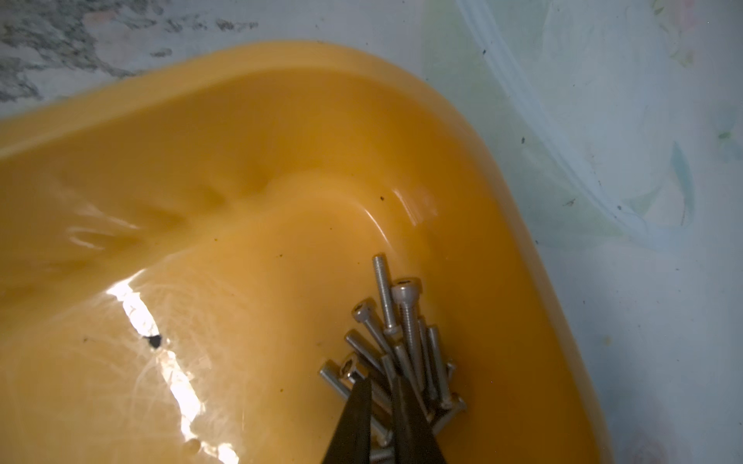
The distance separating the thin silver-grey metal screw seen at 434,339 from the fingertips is 4.0 centimeters.
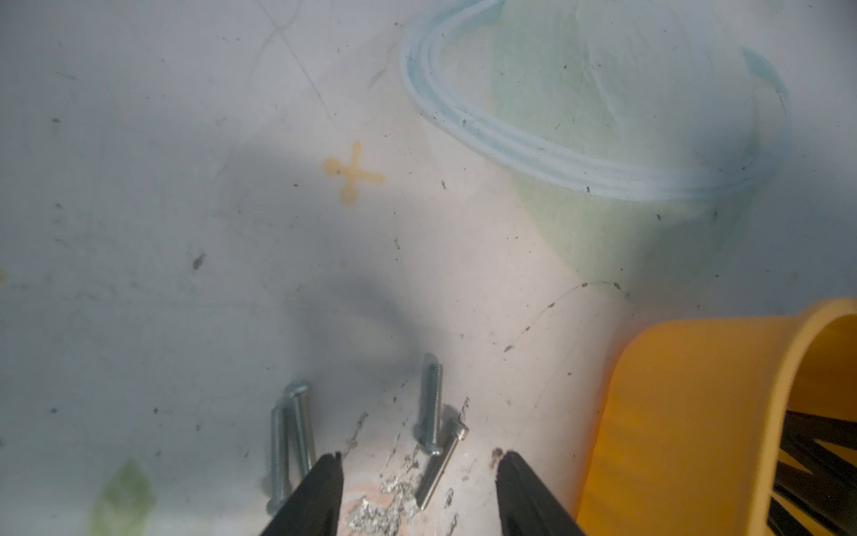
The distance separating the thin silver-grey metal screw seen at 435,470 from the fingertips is 3.6 centimeters.
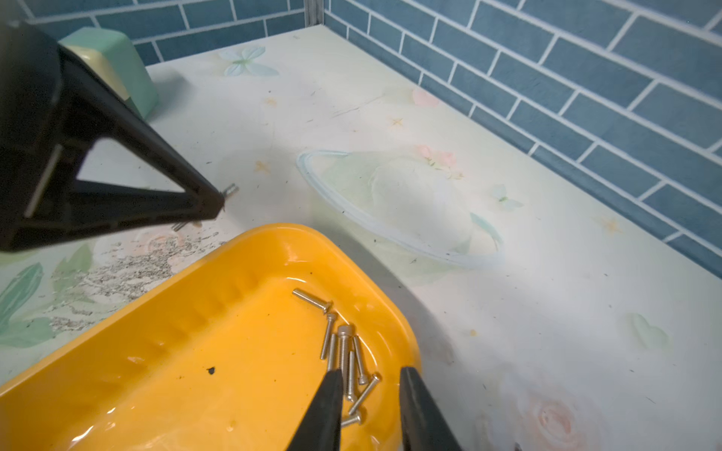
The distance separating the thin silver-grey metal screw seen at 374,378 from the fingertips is 12.7 centimeters.
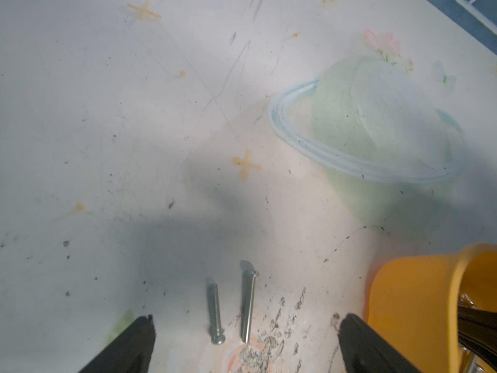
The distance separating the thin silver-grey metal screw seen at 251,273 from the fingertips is 5.5 centimeters.
